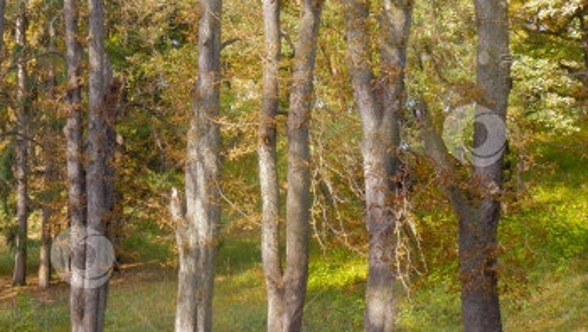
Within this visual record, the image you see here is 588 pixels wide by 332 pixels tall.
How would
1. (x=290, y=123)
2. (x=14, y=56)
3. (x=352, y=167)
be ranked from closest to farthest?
(x=290, y=123) → (x=352, y=167) → (x=14, y=56)

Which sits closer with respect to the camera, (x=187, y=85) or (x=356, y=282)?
(x=187, y=85)

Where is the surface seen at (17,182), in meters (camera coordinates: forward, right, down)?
(36.09, -9.56, 0.59)

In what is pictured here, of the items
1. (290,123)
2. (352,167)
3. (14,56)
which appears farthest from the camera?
(14,56)

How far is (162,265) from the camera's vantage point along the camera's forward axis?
40584 mm

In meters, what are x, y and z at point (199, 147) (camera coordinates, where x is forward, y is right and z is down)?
(22.12, -1.97, -0.39)

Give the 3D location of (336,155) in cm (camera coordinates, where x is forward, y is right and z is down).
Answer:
(2439, 94, -23)

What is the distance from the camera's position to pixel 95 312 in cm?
2504

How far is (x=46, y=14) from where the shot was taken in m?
35.8

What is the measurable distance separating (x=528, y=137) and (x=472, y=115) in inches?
226

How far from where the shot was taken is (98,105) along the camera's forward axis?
24.4m

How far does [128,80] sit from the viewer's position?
34770 millimetres

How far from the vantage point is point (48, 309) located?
34478mm

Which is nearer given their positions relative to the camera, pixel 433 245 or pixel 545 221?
pixel 433 245

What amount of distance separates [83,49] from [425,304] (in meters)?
13.8

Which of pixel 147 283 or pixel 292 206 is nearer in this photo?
pixel 292 206

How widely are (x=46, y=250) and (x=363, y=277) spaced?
11.1 metres

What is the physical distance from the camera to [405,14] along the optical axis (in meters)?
16.2

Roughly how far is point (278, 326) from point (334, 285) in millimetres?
17636

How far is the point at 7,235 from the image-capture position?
37053 millimetres

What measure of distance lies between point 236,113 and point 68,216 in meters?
5.34

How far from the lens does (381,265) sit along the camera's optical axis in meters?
17.2

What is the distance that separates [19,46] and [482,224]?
23.7 meters
